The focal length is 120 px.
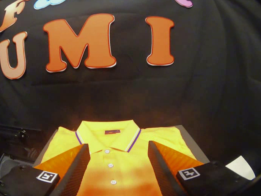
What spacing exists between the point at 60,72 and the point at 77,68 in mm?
98

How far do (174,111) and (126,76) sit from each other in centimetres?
40.3

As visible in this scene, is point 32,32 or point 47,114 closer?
point 32,32

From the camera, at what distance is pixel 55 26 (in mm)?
441

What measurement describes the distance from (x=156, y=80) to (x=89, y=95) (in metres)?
0.379

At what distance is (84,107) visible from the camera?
26.39 inches

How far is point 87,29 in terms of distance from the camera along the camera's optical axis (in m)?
0.488

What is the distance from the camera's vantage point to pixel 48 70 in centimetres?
53.9

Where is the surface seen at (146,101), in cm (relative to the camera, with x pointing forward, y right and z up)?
(70.6, 9.4, -2.7)

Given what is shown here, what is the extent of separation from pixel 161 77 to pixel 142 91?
141 millimetres

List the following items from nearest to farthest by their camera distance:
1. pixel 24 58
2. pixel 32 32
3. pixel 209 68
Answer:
1. pixel 32 32
2. pixel 24 58
3. pixel 209 68

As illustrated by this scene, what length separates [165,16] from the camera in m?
0.507

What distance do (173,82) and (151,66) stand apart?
0.172 metres

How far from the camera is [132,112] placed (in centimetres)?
72.5

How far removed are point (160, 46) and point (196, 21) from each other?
1.179ft

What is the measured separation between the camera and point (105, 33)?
513 mm

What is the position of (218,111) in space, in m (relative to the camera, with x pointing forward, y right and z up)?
(0.780, 0.711, -0.132)

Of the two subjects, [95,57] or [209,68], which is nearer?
[95,57]

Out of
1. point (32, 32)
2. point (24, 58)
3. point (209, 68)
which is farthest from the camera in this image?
point (209, 68)

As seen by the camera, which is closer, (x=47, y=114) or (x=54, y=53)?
(x=54, y=53)

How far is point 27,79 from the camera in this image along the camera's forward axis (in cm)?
53.2

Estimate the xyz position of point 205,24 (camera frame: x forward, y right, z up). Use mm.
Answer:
(534, 512, 534)

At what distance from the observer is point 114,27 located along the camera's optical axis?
1.663 ft
